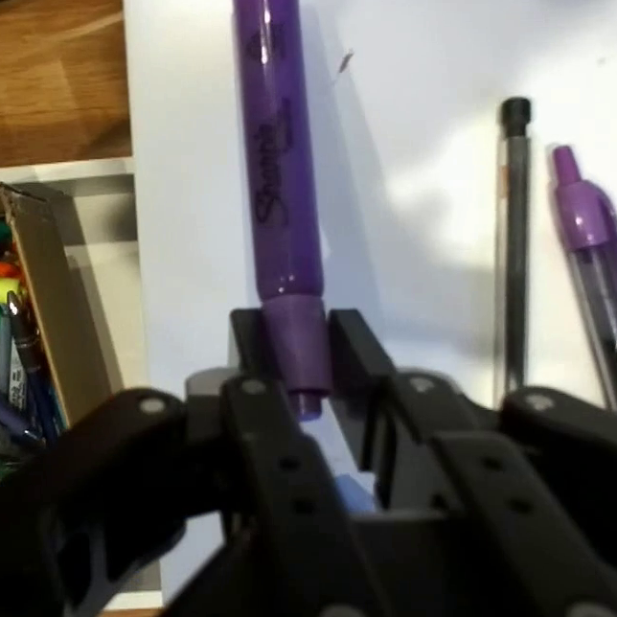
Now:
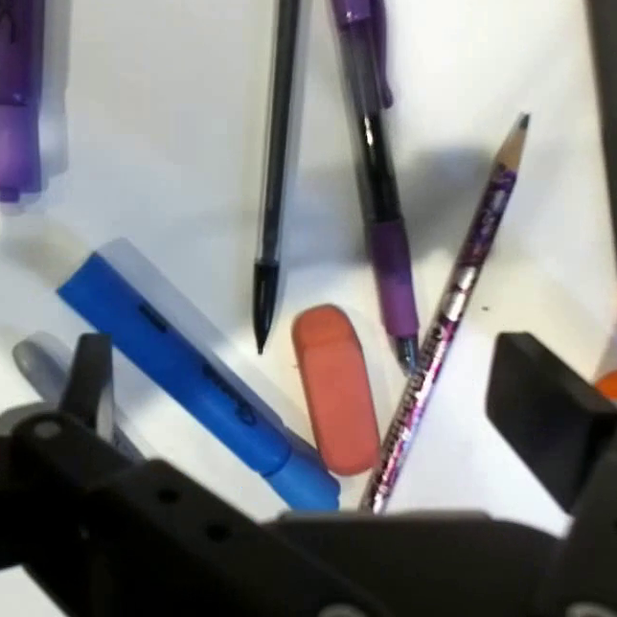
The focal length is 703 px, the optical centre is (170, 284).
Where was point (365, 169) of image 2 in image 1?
[614, 390]
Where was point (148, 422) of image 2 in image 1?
out of view
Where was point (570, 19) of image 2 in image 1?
out of view
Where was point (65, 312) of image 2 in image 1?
hidden
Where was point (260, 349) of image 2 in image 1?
hidden
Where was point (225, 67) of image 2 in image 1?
[451, 294]
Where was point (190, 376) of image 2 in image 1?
out of view
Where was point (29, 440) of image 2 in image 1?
on the gripper
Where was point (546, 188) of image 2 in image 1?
out of view
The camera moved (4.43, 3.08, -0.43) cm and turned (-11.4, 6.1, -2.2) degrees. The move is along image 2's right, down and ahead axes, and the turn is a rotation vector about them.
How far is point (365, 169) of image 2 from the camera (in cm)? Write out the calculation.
In image 1: (614, 390)
Lens distortion: small
With the camera's turn undone = (614, 390) rotated by (11.4, -6.1, 2.2) degrees = (510, 262)
Parallax in x = 510 − 365 = 145 px
Pixels from centre = 510 − 170 = 340 px
Depth = (focal length × move right − pixels from centre × move ahead) / parallax = (703 × 4.43 − 340 × (-0.43)) / 145 = (3114.29 − (-146.2)) / 145 = 3260.49 / 145 = 22.5 cm
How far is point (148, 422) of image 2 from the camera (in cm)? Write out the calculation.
In image 1: out of view, so can't triangulate
Depth ≈ 24.7 cm
